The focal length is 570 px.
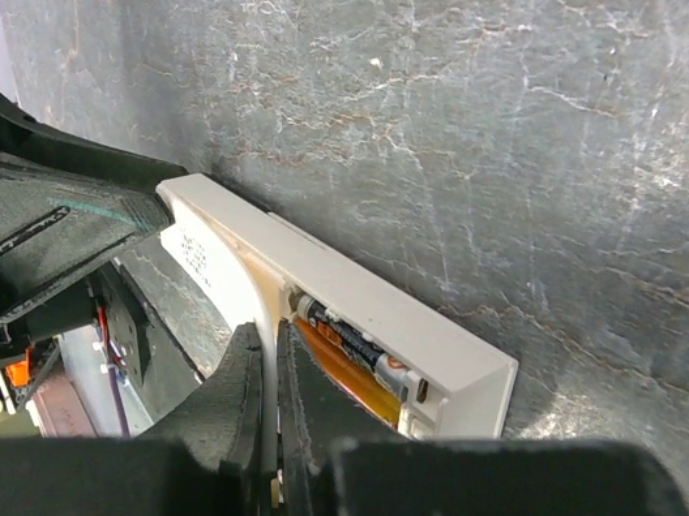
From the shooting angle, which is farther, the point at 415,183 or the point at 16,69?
the point at 16,69

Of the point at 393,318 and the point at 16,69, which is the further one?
the point at 16,69

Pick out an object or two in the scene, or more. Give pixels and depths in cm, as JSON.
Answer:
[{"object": "thin white cover panel", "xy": [231, 275], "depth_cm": 16.8}]

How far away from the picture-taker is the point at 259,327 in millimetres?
136

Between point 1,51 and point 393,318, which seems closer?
point 393,318

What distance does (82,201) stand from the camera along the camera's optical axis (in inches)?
7.44

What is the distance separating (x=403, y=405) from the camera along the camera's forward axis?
127 millimetres

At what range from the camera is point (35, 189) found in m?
0.184

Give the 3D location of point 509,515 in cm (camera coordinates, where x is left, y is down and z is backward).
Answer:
(-0.9, 1.4, -3.2)

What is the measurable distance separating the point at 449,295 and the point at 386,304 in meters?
0.016

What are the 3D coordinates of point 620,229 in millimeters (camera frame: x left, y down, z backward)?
(-48, -5, -105)

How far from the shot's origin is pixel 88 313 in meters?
0.421

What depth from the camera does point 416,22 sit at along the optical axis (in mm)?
127

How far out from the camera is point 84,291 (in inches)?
16.13

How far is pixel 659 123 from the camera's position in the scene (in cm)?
9.5

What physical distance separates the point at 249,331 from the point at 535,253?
65 mm

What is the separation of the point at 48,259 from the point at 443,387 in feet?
0.496

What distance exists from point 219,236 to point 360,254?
4.7 centimetres
